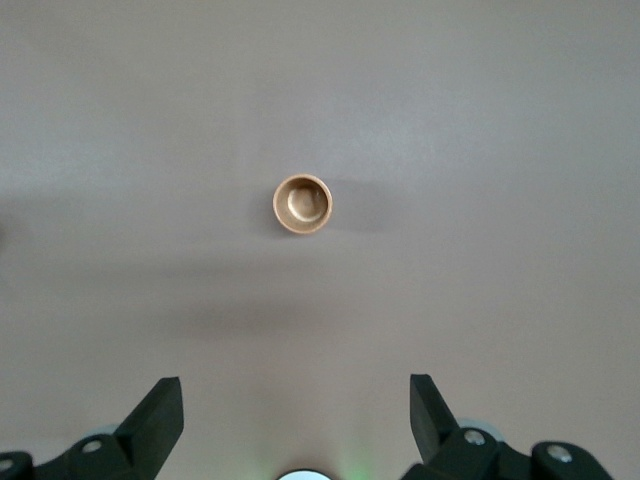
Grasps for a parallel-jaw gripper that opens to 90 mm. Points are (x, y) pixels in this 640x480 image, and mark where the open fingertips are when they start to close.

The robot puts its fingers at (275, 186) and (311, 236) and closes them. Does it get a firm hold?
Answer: Yes

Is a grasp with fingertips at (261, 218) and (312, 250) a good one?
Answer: No

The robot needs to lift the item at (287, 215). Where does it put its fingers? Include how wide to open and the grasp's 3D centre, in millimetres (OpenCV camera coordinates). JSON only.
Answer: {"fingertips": [[292, 172], [294, 234]], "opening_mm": 90, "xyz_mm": [-42, -54, 564]}

